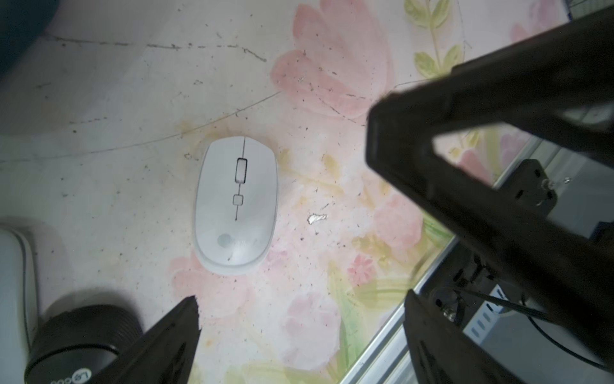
required vertical gripper shift to the white mouse @ (x=236, y=203), wrist frame ... up by 1 centimetre
tool tip to the white mouse @ (x=236, y=203) along axis ... 7 centimetres
sideways move to the white mouse @ (x=236, y=203) ... left by 5 centimetres
